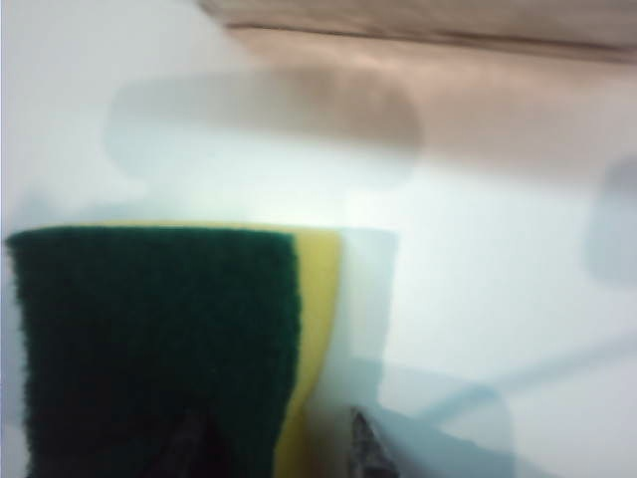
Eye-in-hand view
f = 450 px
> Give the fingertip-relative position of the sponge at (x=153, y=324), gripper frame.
3.0 centimeters to the left / 1.2 centimeters up / 1.4 centimeters forward
